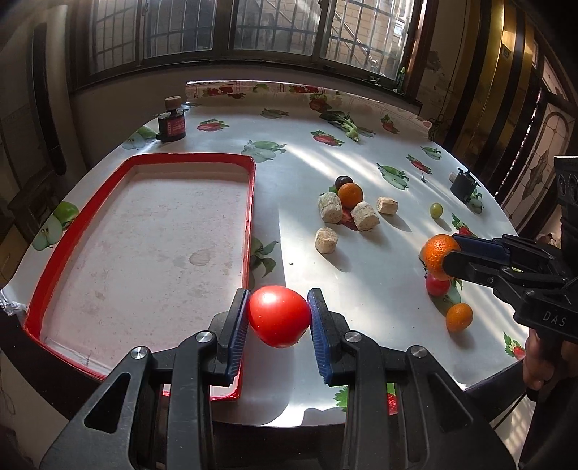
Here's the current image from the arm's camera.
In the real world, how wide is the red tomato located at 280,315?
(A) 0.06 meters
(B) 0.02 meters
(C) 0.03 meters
C

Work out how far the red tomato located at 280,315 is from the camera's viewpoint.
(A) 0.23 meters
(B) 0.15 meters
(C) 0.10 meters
C

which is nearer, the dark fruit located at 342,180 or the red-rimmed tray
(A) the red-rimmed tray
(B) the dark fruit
A

